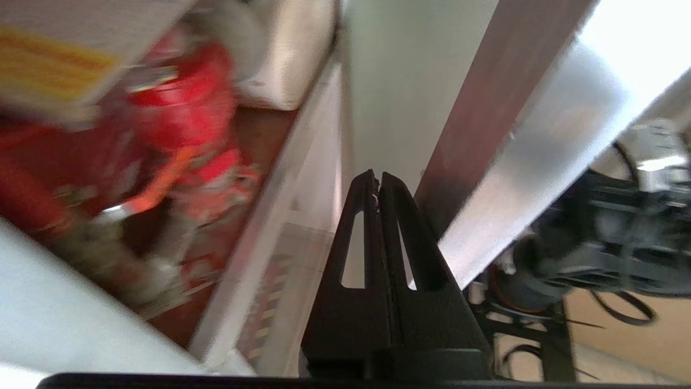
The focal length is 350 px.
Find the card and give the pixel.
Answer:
[48, 70]

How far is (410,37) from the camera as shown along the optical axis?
67.6 cm

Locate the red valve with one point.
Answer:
(184,113)

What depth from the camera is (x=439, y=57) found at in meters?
0.701

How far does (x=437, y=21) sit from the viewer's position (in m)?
0.647
